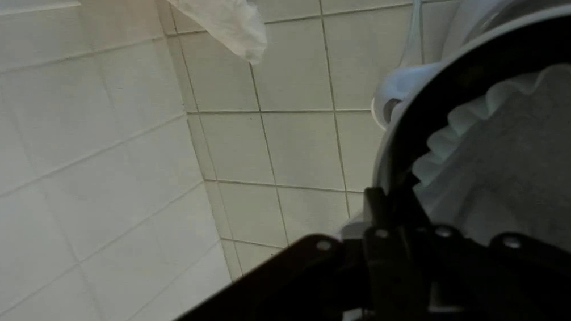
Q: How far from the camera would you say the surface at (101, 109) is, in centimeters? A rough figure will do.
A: 52 cm.
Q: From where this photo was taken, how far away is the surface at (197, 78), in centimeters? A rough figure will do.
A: 60 cm.
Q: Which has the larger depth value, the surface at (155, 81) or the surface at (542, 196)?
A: The surface at (155, 81).
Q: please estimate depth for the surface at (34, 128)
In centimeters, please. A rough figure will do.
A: 46 cm.
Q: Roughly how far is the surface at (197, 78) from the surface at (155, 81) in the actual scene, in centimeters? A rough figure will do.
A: 6 cm.
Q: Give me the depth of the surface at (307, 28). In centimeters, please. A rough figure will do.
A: 48 cm.
